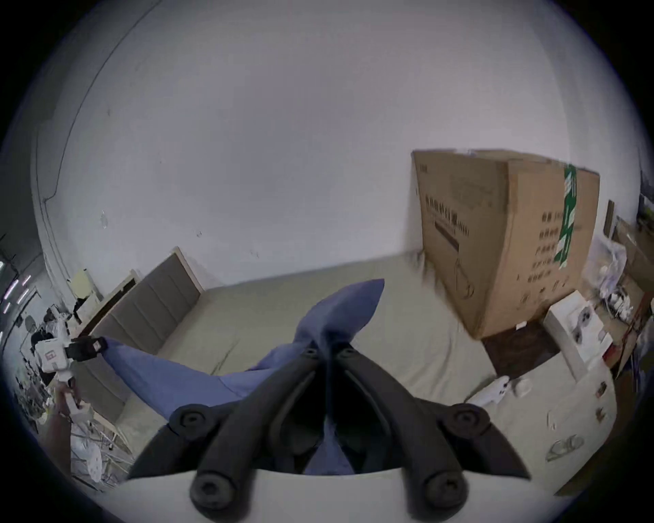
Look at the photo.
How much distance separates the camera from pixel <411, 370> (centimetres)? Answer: Maybe 45.4 centimetres.
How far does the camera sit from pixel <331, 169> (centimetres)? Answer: 83.3 centimetres.
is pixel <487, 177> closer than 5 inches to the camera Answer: no
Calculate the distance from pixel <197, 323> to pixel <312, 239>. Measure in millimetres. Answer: Approximately 823 millimetres.
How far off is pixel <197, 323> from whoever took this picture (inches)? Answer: Approximately 36.1 inches.
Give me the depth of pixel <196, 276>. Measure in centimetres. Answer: I'd estimate 120.3 centimetres.
